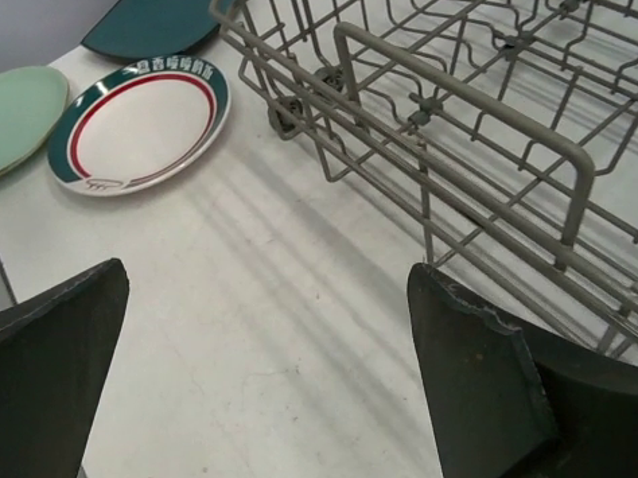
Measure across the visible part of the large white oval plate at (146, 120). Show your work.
Physical size ≈ 19.6 cm
Edge pixels: (53, 169), (226, 82)
Size in pixels = √((226 − 53)² + (169 − 82)²) = 194 px
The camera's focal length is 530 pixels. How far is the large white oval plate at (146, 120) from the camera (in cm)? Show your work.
Distance from the camera = focal length × physical size / size in pixels = 530 × 19.6 / 194 = 53.5 cm
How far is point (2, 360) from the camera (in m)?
0.08
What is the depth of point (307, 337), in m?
0.38
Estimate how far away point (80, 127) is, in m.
0.57
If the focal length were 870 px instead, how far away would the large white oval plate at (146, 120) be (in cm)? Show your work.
Distance from the camera = focal length × physical size / size in pixels = 870 × 19.6 / 194 = 87.9 cm
